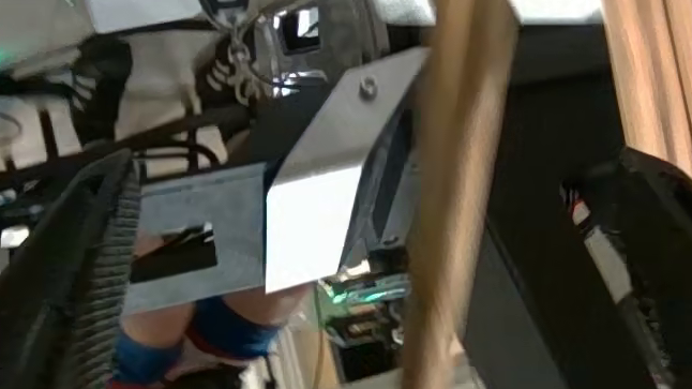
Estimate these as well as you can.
1. Range to the point at column 550, row 139? Measure in cm. Answer in a sentence.
The point at column 550, row 139 lies at roughly 34.7 cm from the camera.
2. I'm trying to figure out if the point at column 557, row 151 or the point at column 35, row 77 is closer to the camera. Which? Answer in a sentence.
Of the two, the point at column 557, row 151 and the point at column 35, row 77, the one nearest the camera is the point at column 557, row 151.
3. Range to the point at column 515, row 323? Measure in cm. Answer in a sentence.
The camera sees the point at column 515, row 323 at a depth of 32.6 cm.
4. What's the camera depth reading for the point at column 229, row 340? Measure in cm. Answer in a sentence.
The camera sees the point at column 229, row 340 at a depth of 131.6 cm.
